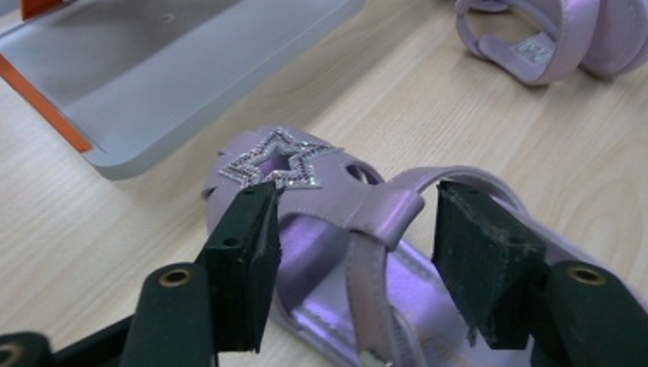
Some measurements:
1. camera to the point at (604, 285) longer than camera to the point at (297, 343)? Reply YES or NO.
NO.
2. Am I right that the point at (307, 295) is closer to the camera than the table at pixel (68, 226), or not? Reply YES or NO.
YES.
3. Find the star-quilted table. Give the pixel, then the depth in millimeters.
No star-quilted table in view.
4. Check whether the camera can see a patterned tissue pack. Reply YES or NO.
NO.
